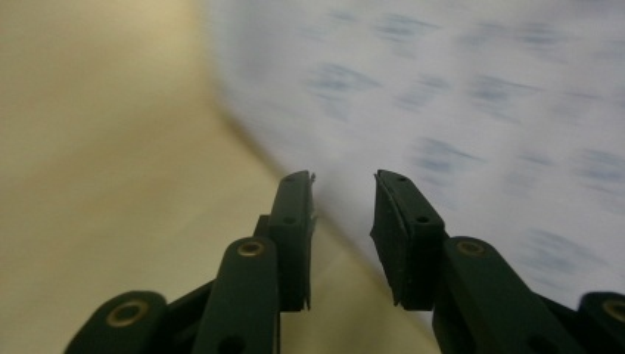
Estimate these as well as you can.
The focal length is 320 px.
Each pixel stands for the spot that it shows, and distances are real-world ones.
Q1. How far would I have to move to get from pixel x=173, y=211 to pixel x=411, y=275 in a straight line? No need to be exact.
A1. 11 cm

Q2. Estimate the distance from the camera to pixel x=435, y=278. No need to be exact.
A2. 7 cm

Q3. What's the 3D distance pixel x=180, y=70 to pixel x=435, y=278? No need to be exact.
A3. 16 cm

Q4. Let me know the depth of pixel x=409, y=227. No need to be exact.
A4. 7 cm

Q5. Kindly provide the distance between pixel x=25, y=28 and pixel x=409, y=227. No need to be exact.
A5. 21 cm

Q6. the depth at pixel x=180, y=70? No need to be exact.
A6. 17 cm

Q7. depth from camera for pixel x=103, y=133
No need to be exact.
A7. 15 cm

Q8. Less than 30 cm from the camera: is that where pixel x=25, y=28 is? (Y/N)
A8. Y

